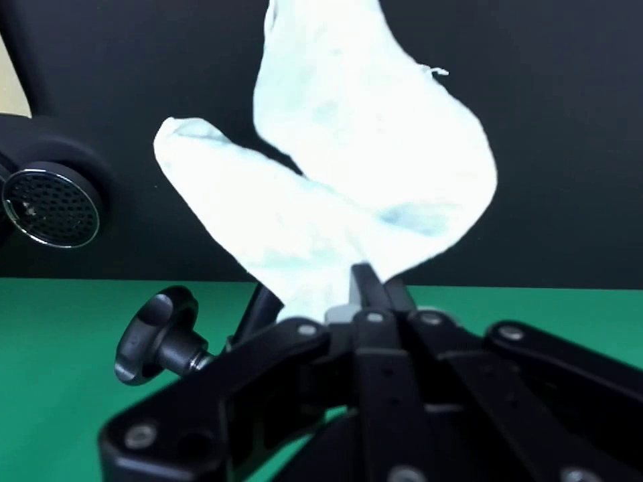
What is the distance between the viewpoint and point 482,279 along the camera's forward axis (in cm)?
55.9

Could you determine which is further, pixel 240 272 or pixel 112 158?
pixel 240 272

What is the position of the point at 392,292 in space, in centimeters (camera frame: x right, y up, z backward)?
(2.1, -1.6, -15.0)

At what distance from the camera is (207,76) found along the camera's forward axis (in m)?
0.402

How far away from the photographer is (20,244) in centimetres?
51.7

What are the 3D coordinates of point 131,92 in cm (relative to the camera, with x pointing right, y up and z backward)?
(-16.2, 12.7, -41.0)

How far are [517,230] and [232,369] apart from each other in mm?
463

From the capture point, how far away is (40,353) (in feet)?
1.699

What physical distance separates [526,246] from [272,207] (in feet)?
1.349

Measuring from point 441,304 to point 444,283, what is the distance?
1.00 inches

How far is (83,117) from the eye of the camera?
1.391 ft

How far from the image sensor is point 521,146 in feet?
1.471

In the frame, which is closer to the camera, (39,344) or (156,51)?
(156,51)

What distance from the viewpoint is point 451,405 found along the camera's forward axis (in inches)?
4.01

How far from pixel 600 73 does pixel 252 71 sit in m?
0.277

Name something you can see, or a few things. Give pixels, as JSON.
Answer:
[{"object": "cloth", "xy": [371, 120]}]

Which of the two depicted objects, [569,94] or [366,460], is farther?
[569,94]

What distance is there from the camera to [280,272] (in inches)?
7.31
